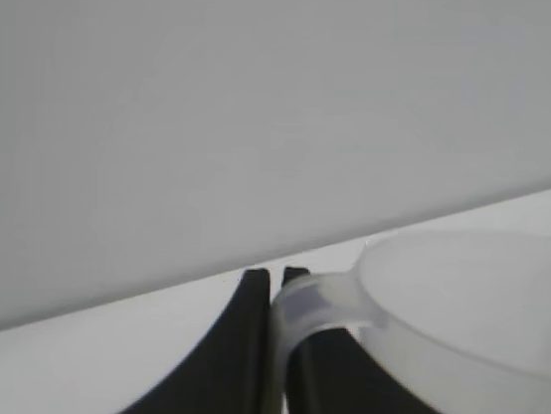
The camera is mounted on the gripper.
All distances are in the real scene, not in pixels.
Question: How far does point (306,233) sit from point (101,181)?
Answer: Approximately 164 mm

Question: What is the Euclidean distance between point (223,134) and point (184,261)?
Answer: Approximately 106 mm

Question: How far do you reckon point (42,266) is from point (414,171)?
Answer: Approximately 293 mm

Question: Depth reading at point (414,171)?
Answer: Approximately 423 mm

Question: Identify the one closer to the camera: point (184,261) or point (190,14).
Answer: Point (190,14)

